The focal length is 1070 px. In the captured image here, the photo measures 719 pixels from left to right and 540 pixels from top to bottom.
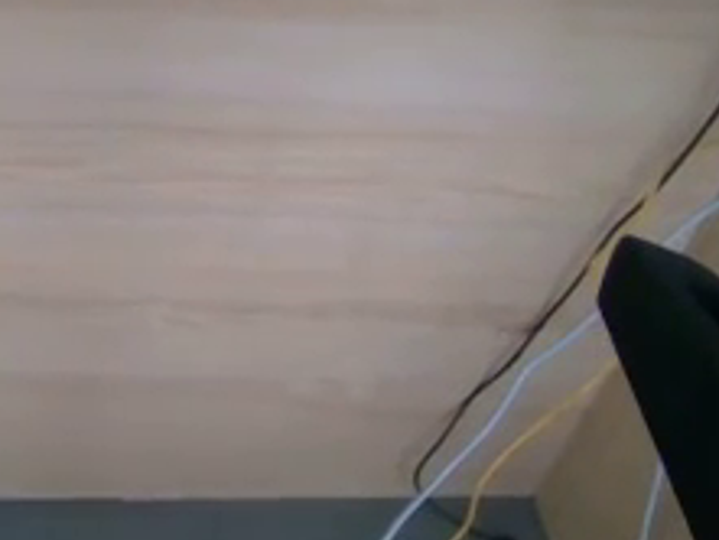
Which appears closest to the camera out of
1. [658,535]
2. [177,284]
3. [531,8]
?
[531,8]

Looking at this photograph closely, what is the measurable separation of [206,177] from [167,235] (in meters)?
0.07

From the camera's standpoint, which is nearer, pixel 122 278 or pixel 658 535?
pixel 122 278

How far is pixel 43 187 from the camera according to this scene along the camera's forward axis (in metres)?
0.85

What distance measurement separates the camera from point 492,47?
2.835 feet

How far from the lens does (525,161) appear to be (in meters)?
0.95

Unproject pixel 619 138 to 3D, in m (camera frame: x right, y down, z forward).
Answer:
(0.206, -0.105, 0.956)

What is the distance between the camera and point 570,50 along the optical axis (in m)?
0.88

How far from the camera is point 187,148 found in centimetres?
85.6

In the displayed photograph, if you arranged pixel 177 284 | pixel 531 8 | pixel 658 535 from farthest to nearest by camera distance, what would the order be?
pixel 658 535 > pixel 177 284 > pixel 531 8

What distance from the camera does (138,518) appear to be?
115.2 centimetres

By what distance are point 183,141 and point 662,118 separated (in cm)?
39.0

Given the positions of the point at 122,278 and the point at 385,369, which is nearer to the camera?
the point at 122,278

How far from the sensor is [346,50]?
2.732 ft

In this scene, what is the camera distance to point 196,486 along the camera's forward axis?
3.860ft

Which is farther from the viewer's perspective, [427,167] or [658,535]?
[658,535]

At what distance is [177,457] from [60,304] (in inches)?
10.60

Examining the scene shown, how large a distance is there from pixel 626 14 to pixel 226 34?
0.30 m

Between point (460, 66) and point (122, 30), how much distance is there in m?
0.27

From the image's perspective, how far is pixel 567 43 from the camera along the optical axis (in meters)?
0.88

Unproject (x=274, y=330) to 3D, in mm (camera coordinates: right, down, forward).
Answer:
(-81, 61, 1027)

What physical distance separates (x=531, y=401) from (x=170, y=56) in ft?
1.91

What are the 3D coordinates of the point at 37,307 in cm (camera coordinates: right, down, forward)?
(-28.9, 3.6, 93.8)
